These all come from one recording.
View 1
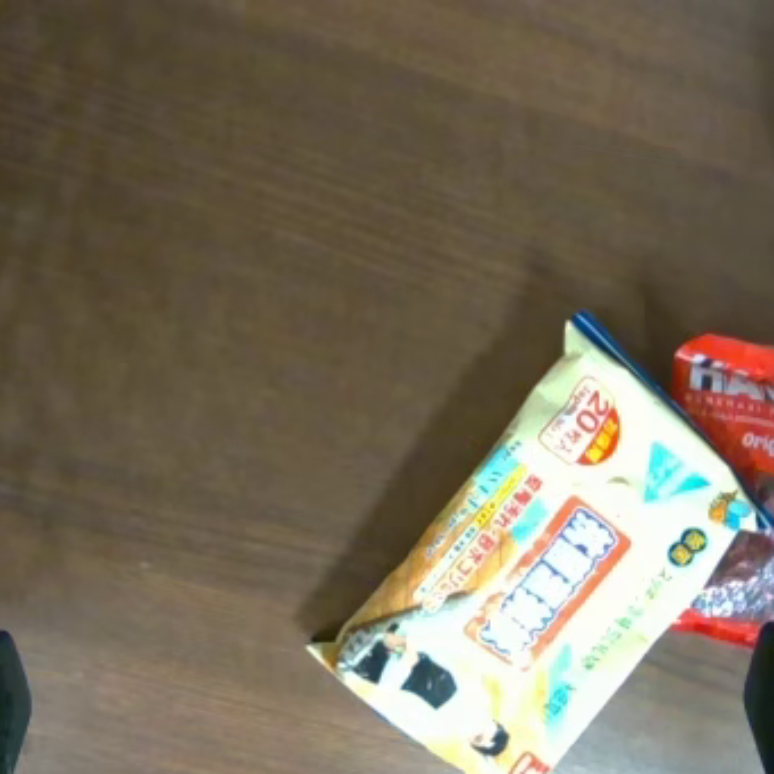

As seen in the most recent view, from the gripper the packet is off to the right.
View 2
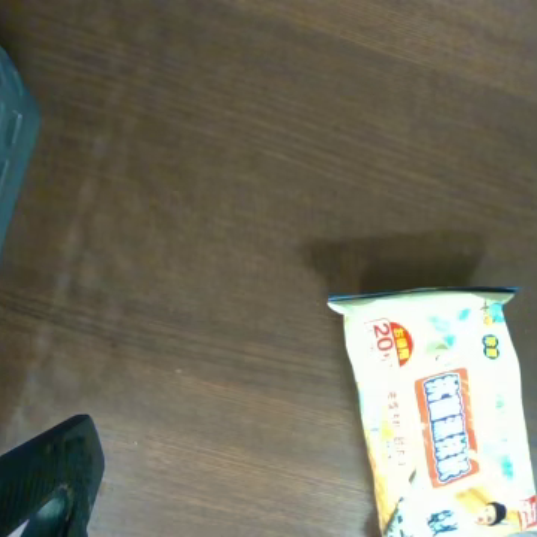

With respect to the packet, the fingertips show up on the left side of the frame.
